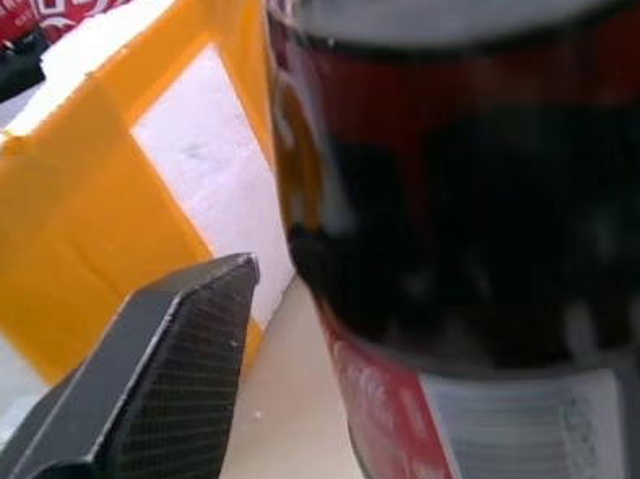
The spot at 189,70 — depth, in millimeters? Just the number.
160
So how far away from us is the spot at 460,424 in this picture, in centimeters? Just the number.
6.2
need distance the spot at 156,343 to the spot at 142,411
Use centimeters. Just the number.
0.8
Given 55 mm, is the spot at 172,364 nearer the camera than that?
No
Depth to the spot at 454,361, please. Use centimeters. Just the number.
6.0
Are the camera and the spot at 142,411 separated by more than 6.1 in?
No
